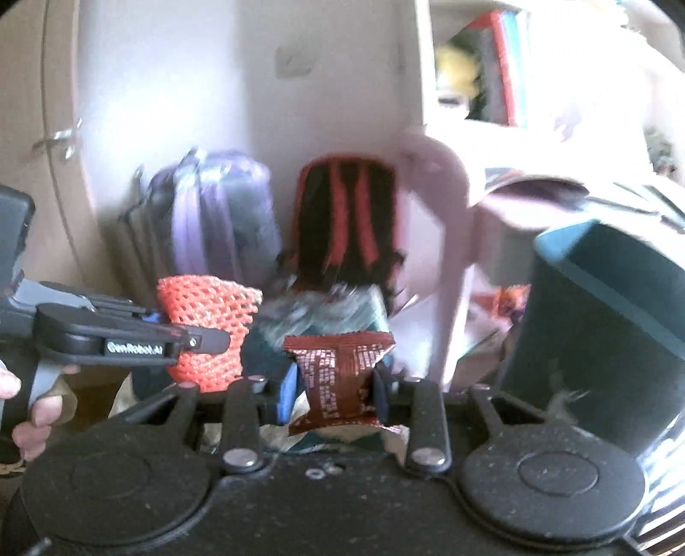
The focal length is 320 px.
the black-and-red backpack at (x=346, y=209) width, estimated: 27.1 cm.
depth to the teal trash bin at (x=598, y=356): 17.6 cm.
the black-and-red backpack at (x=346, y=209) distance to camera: 78.4 cm.
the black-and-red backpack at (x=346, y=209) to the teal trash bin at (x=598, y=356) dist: 68.3 cm.
